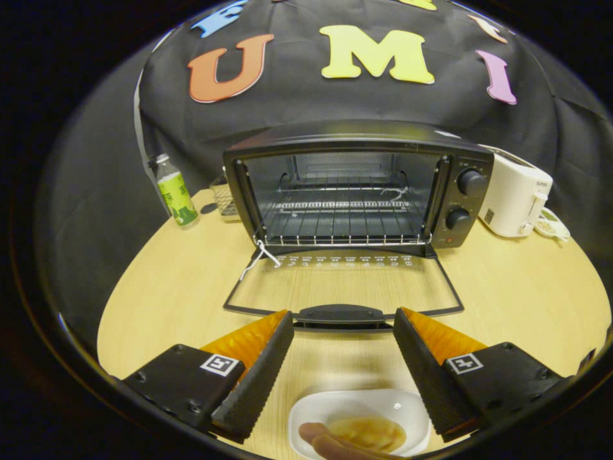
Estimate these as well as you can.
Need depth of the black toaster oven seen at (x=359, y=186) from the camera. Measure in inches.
15.8 inches

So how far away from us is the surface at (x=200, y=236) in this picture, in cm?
40.8 centimetres

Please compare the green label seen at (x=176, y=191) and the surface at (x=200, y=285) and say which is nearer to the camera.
The surface at (x=200, y=285)

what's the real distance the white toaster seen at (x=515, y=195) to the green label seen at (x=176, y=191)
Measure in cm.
65.1 centimetres

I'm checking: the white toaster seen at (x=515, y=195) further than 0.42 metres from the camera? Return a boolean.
False

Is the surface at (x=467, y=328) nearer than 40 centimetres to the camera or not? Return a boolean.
True

